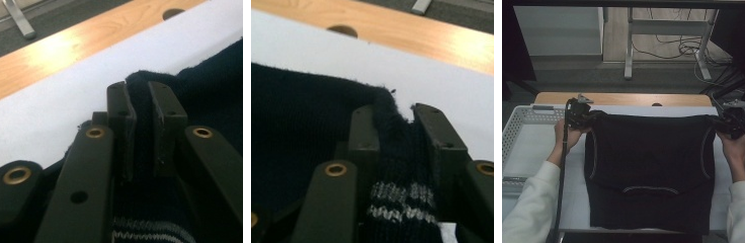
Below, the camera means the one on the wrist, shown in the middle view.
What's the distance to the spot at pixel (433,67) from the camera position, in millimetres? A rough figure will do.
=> approximately 296 millimeters
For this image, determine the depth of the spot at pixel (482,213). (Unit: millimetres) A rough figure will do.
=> approximately 63 millimeters
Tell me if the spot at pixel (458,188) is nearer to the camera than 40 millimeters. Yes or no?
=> no
